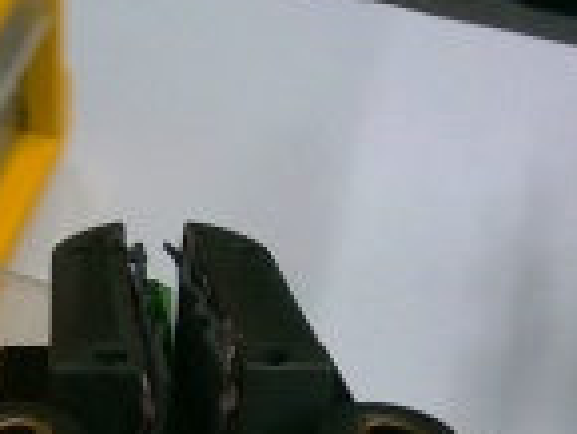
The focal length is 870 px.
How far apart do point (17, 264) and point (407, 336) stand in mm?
159

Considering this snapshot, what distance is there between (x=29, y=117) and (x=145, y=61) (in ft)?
0.315

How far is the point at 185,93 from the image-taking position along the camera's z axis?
425 millimetres

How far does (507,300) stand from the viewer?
0.384m

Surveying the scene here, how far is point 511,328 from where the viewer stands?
0.376 meters

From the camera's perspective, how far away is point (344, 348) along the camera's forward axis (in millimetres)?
353

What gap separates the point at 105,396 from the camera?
0.254ft

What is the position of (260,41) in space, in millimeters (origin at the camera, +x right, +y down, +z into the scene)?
(-17, -89, 458)

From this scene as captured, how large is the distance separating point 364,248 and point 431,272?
2.9 cm

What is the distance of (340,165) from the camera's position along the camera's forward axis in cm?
41.5

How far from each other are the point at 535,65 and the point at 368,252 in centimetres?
15.9

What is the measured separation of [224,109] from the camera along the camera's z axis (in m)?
0.423

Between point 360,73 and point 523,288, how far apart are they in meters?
0.136

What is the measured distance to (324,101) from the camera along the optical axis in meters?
0.439

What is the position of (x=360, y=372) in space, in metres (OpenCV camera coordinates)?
(0.026, 0.060, 0.347)

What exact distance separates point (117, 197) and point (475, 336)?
15.7 centimetres

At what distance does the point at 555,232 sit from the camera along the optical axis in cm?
41.2

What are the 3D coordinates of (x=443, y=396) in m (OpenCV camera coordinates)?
(0.056, 0.069, 0.349)
